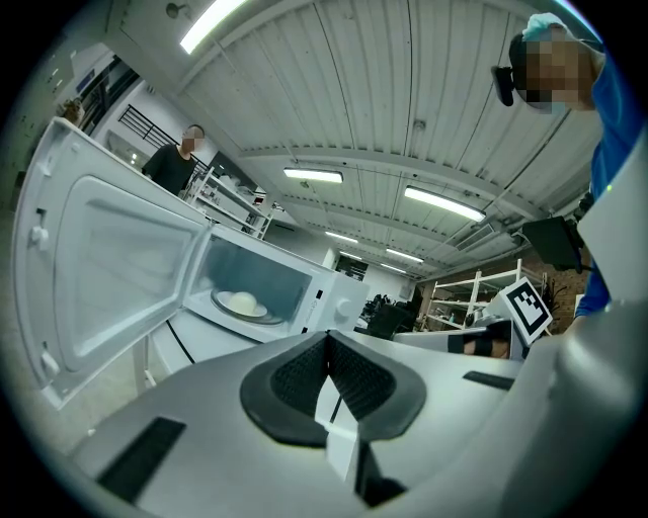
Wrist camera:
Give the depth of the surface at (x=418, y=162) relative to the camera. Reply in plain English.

From where the picture was taken, the surface at (x=418, y=162) is about 1.55 m away.

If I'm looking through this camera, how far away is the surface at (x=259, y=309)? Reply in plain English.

Along the camera's viewing axis, the surface at (x=259, y=309) is 0.42 m out.

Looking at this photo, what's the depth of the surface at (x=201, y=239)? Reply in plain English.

The depth of the surface at (x=201, y=239) is 0.31 m.

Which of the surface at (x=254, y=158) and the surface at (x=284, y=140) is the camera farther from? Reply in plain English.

Between the surface at (x=254, y=158) and the surface at (x=284, y=140), the object deeper in the scene is the surface at (x=254, y=158).

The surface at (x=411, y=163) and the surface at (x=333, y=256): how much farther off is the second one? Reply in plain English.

Taking the surface at (x=411, y=163) as the reference, the surface at (x=333, y=256) is farther away by 3.11 m.

